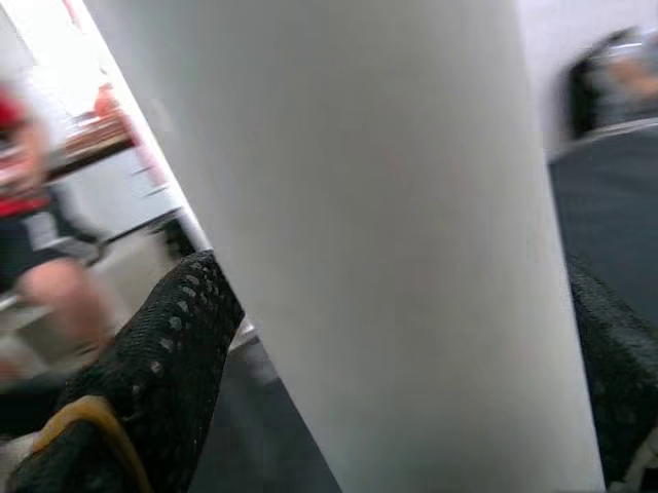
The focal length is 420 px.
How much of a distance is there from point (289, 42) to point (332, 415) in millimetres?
51

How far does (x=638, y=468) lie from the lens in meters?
0.061

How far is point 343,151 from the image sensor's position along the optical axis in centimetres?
5.1

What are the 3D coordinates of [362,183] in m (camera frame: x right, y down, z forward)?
(0.004, -0.007, 0.052)

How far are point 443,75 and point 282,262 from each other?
0.030 meters

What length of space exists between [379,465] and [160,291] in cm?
4.6

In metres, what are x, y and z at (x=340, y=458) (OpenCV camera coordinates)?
(0.002, 0.037, 0.070)

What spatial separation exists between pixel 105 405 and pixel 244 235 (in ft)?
0.093

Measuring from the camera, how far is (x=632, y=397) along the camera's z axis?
57mm

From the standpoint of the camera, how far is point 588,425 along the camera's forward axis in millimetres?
61

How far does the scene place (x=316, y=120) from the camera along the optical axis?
49 millimetres

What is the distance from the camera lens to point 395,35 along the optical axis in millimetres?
45

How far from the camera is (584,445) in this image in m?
0.060

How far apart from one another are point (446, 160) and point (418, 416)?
0.034 m

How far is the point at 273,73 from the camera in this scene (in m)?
0.044

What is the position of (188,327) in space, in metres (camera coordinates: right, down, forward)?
(-0.022, 0.014, 0.065)

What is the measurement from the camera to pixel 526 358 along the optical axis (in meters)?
0.055

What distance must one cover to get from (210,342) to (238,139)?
0.137 ft
